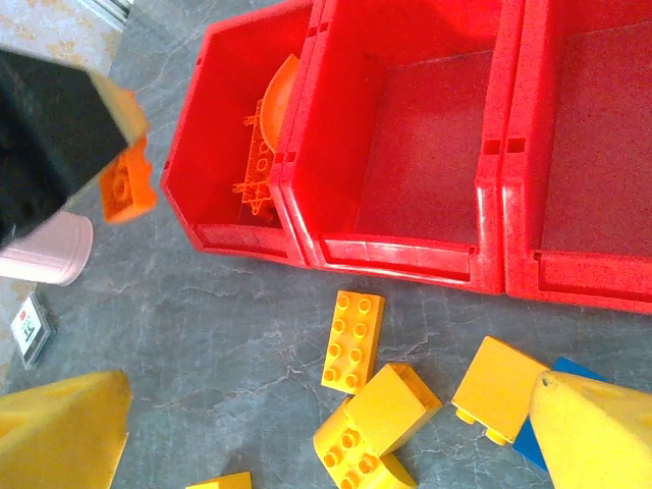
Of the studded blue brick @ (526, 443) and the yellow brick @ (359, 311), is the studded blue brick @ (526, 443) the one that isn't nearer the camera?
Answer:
no
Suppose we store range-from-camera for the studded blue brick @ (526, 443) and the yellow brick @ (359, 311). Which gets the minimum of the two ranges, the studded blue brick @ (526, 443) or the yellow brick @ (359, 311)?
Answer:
the studded blue brick
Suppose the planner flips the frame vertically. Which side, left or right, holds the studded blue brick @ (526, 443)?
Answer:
right
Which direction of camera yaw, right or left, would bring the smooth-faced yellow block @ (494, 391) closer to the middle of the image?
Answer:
right
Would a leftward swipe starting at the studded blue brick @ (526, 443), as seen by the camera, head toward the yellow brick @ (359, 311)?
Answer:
yes
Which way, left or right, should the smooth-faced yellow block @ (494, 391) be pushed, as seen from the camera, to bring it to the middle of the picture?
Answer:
left
